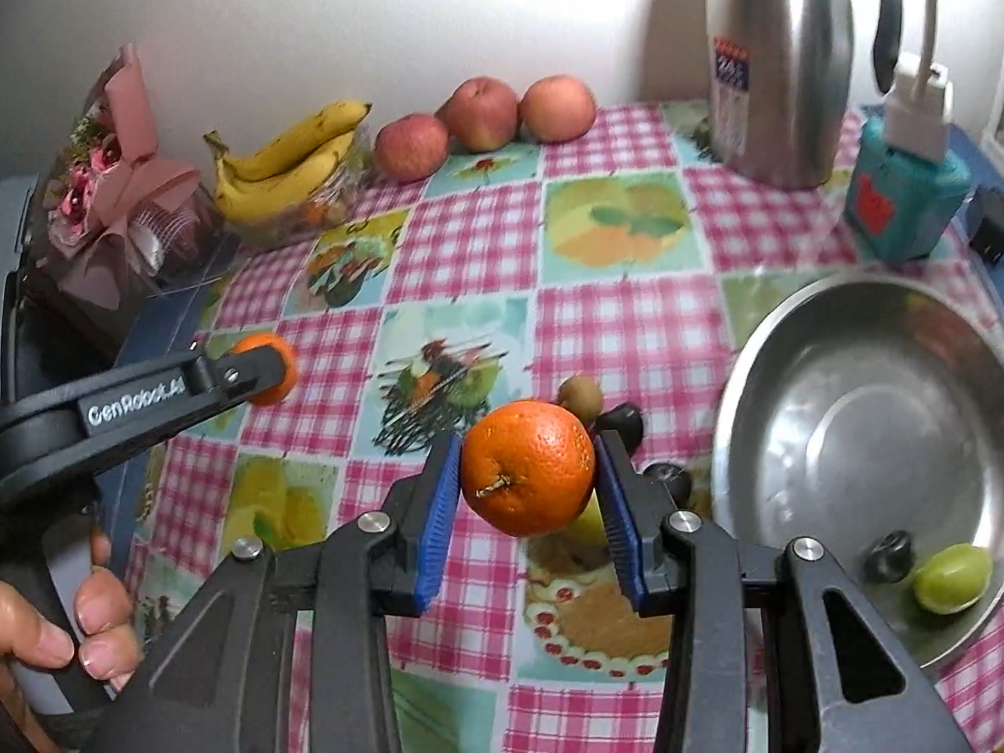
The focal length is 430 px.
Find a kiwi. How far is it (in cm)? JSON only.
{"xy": [580, 396], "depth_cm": 22.4}
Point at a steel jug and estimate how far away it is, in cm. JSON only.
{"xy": [782, 37], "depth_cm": 20.1}
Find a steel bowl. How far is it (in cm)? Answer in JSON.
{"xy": [740, 404], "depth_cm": 18.9}
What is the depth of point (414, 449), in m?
0.257
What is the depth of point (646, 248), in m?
0.295
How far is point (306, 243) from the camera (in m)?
0.421
